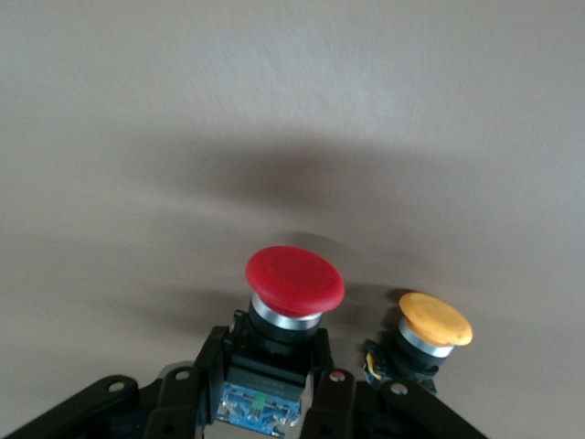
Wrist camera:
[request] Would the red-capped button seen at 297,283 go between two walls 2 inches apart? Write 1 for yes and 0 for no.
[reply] 1
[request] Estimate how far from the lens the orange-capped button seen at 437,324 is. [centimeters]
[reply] About 18.2 centimeters
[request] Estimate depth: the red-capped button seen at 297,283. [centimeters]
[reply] About 13.6 centimeters
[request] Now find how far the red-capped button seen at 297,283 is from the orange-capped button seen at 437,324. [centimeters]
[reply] About 9.1 centimeters
